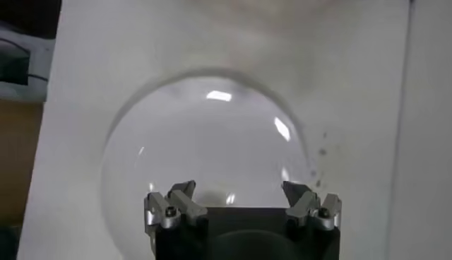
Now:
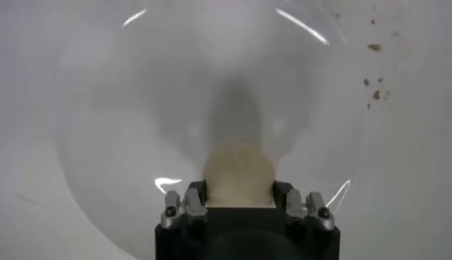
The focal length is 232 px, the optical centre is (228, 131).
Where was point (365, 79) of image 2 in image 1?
[312, 171]
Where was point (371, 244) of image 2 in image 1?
out of view
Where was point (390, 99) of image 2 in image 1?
[326, 188]
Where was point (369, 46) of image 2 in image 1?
[319, 151]
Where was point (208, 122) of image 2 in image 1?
[203, 181]
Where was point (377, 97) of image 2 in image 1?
[318, 185]
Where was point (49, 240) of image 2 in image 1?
[71, 244]
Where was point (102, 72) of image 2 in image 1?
[141, 135]
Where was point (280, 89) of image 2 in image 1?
[256, 168]
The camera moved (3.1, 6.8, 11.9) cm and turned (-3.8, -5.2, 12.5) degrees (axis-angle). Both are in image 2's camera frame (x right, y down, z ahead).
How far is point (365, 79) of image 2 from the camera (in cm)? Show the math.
Same point in image 1: (312, 171)
Lens distortion: small
Corrected for the turn = (312, 171) rotated by (3.8, 5.2, -12.5) degrees = (341, 135)
Disparity in y = 135 - 79 = 56 px
Pixels from centre = 135 - 131 = 4 px
Depth = (focal length · move down - pixels from centre · move ahead) / disparity = (232 · 6.8 - 4 · 11.9) / 56 = (1577.6 - 47.6) / 56 = 1530 / 56 = 27.3 cm
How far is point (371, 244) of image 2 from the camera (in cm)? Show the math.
Same point in image 1: out of view, so can't triangulate
Depth ≈ 27.3 cm
